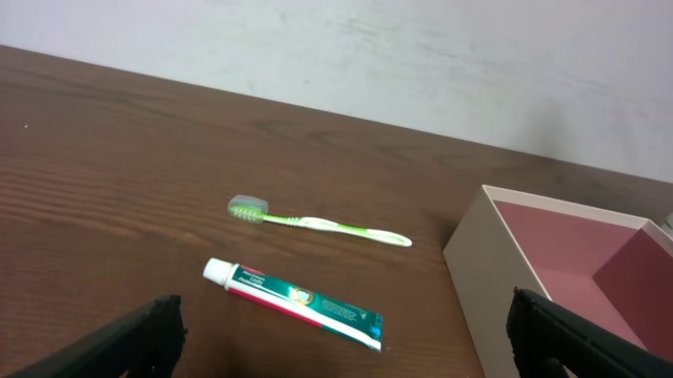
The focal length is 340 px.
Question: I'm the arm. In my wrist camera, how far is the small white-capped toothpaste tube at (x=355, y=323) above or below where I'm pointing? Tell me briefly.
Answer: Roughly 0.133 m down.

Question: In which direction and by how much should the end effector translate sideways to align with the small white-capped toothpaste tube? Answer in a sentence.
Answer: It comes to 0.013 m to the right.

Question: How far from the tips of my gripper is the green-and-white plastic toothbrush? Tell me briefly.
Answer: About 0.254 m.

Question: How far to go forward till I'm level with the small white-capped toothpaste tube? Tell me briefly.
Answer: 0.117 m.

